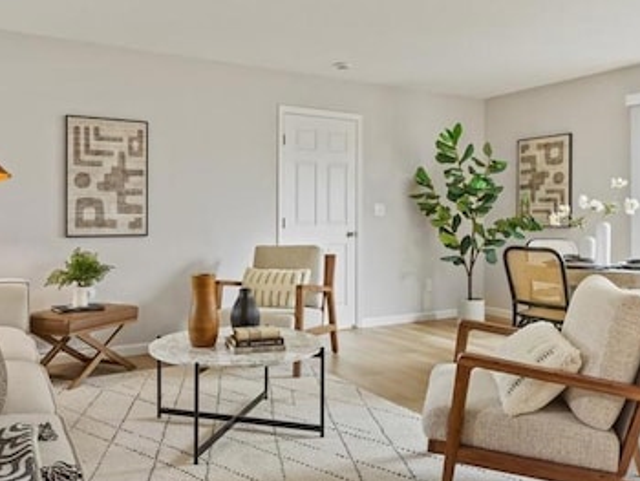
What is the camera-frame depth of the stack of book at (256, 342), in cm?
275.2
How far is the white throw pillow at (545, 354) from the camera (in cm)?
195.4
